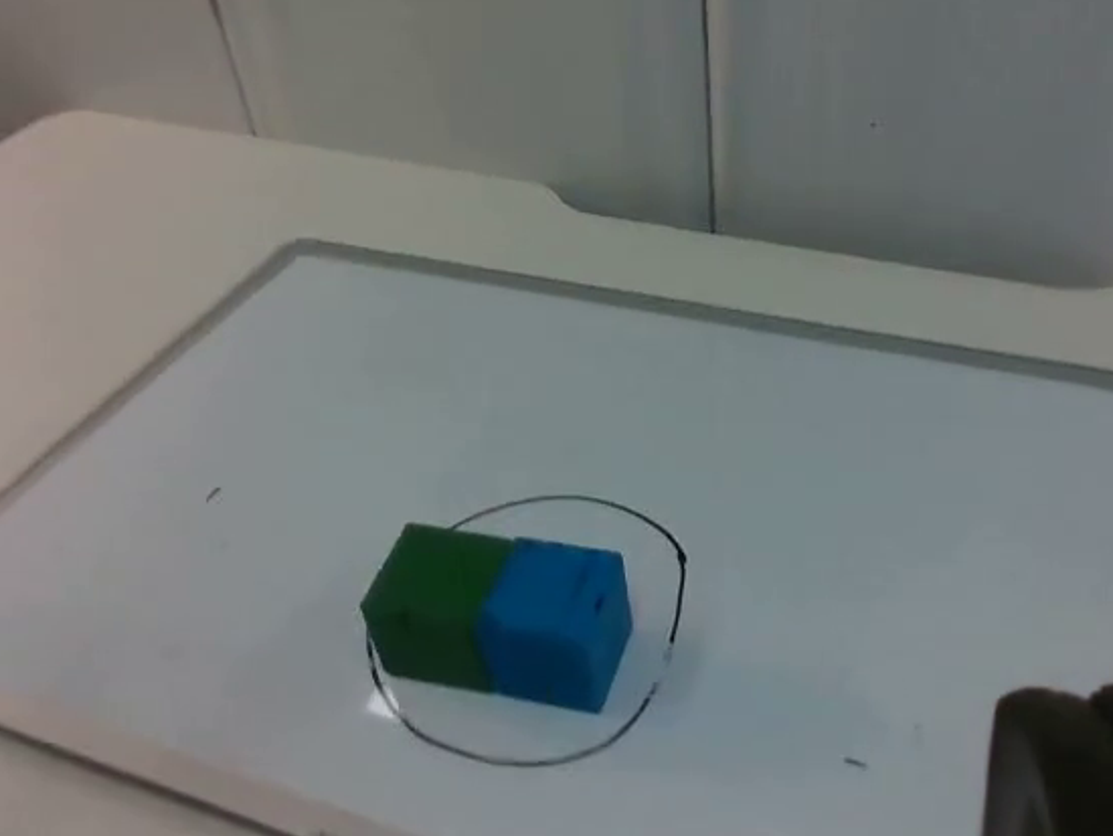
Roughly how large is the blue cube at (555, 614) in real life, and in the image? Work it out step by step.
True size ≈ 6.6 cm
Edge pixels: (538, 701), (570, 545)
Size in pixels = √((570 - 538)² + (701 - 545)²) = 159 px
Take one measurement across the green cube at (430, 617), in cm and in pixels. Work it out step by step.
True size ≈ 6.3 cm
Edge pixels: (420, 678), (445, 530)
Size in pixels = √((445 - 420)² + (678 - 530)²) = 150 px
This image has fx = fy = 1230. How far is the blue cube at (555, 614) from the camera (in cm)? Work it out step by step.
Distance = focal length × true size / size in pixels = 1230 × 6.6 / 159 = 51.1 cm
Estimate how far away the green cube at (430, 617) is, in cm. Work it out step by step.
Distance = focal length × true size / size in pixels = 1230 × 6.3 / 150 = 51.7 cm
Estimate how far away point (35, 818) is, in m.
0.500
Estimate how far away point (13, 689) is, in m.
0.550
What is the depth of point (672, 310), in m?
0.733
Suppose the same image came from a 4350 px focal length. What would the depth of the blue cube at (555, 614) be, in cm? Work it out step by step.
Distance = focal length × true size / size in pixels = 4350 × 6.6 / 159 = 180.6 cm
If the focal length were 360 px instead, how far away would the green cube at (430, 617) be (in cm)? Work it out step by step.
Distance = focal length × true size / size in pixels = 360 × 6.3 / 150 = 15.1 cm
